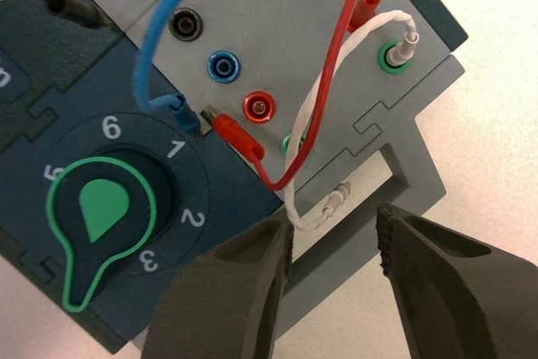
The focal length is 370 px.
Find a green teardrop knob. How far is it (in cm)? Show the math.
Location: (101, 222)
Endpoints: (54, 180), (131, 255)
Span in the image = √((131 - 54)² + (255 - 180)²) = 107 px
Actual span ≈ 4.1 cm
Depth = focal length × actual span / span in the image = 370 × 4.1 / 107 = 14.2 cm
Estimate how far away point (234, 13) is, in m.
0.154
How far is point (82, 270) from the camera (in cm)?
14.4
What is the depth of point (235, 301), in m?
0.072
